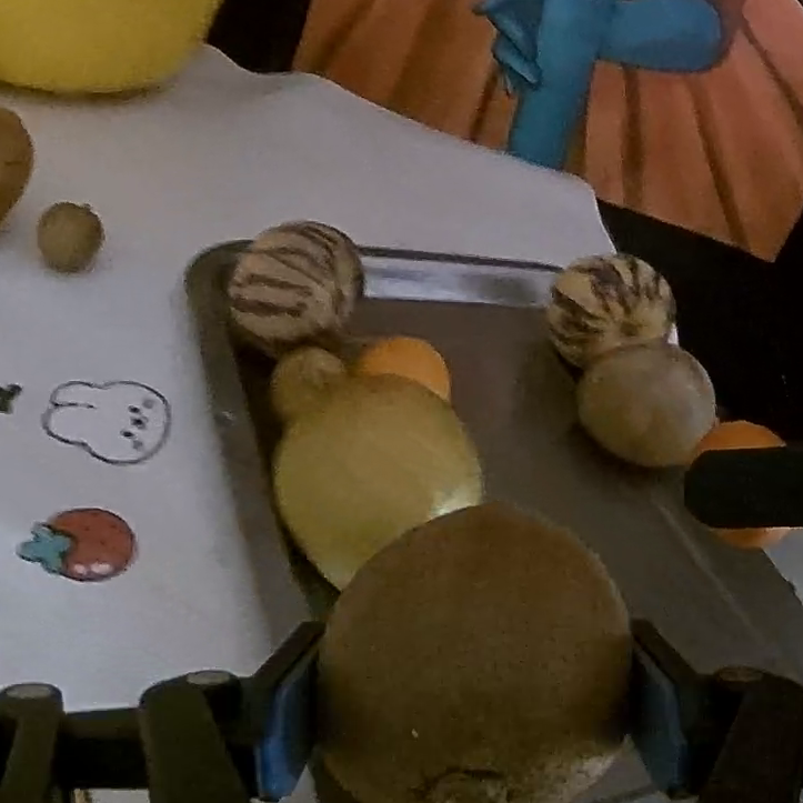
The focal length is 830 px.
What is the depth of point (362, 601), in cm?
12.6
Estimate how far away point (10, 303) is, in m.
0.265
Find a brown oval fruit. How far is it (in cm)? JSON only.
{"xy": [475, 661], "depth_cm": 11.6}
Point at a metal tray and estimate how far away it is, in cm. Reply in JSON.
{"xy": [722, 601], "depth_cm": 26.7}
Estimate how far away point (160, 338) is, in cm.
28.0
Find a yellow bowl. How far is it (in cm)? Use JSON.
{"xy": [50, 19], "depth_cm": 36.6}
